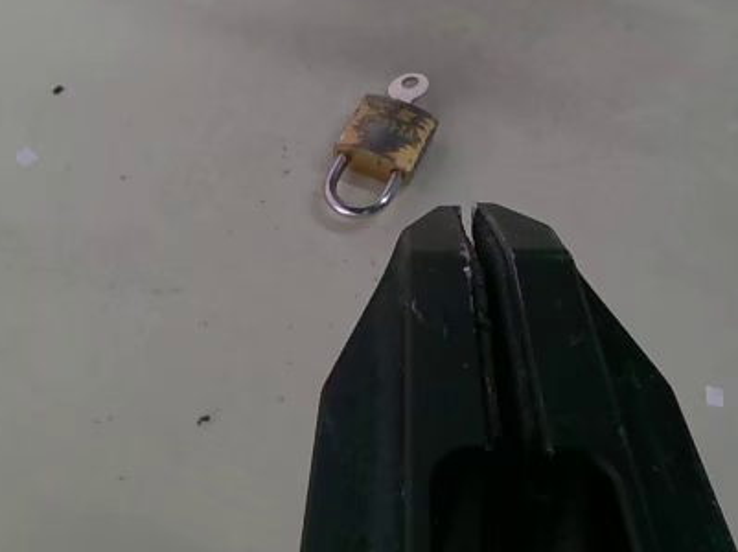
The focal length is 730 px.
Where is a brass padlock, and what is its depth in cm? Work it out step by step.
Pixel: (389, 133)
Edge pixels: (347, 126), (417, 164)
Span in pixels = √((417 - 347)² + (164 - 126)²) = 80 px
True span ≈ 2.3 cm
Depth = focal length × true span / span in pixels = 730 × 2.3 / 80 = 21.0 cm
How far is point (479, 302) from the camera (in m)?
0.075
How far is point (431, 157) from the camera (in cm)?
20.7
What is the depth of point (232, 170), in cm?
19.6
